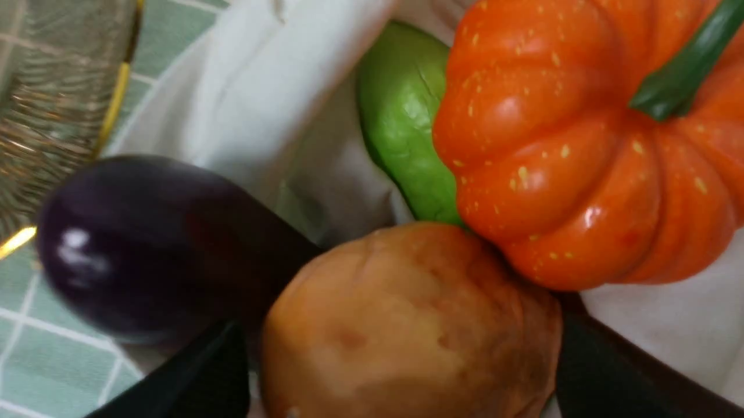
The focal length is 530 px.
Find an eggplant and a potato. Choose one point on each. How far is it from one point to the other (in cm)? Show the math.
Eggplant: pixel (171, 256), depth: about 11.4 cm
Potato: pixel (409, 335), depth: about 9.8 cm
Offset across the image: about 5.2 cm
Depth offset = 11.4 - 9.8 = 1.6 cm
Straight-line distance = sqrt(offset across the image^2 + depth offset^2) = sqrt(5.2^2 + 1.6^2) = 5.4 cm
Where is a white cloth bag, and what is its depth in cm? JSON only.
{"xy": [246, 112], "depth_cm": 15.7}
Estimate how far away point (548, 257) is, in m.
0.116
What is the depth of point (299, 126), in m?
0.157
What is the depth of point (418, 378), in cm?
9.5
